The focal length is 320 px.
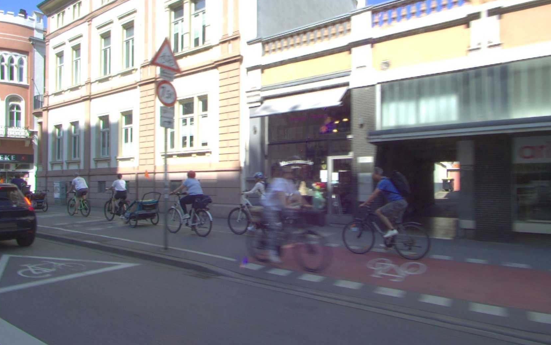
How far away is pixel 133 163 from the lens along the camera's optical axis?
16.0 m

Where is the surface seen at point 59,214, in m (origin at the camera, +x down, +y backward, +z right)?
(1.72, -13.86, -9.08)

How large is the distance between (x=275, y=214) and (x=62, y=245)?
18.4ft

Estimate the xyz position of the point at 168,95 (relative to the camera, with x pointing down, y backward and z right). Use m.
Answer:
(-1.65, -7.34, -2.39)

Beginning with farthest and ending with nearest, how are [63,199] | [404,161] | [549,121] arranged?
1. [63,199]
2. [404,161]
3. [549,121]

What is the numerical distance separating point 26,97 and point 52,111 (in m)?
12.6

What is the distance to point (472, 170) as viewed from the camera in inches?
319

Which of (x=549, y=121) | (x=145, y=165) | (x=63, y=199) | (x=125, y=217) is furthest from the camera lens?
(x=63, y=199)

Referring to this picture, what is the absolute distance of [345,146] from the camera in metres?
16.1

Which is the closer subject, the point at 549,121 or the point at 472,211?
the point at 549,121

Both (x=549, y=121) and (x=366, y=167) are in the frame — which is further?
(x=366, y=167)

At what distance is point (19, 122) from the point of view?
2980 centimetres

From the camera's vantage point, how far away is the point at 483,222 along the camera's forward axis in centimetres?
789

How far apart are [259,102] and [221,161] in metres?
2.74

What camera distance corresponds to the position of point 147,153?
15339mm

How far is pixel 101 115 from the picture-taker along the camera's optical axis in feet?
58.2

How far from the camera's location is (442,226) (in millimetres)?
10726

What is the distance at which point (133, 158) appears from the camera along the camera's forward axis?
16.0 metres

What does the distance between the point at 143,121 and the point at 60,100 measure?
28.4 ft

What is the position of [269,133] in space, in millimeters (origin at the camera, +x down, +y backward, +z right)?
(-1448, -12511, -222)

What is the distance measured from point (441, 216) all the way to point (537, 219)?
6.34 metres

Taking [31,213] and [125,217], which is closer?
[31,213]

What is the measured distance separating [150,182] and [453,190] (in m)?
27.1
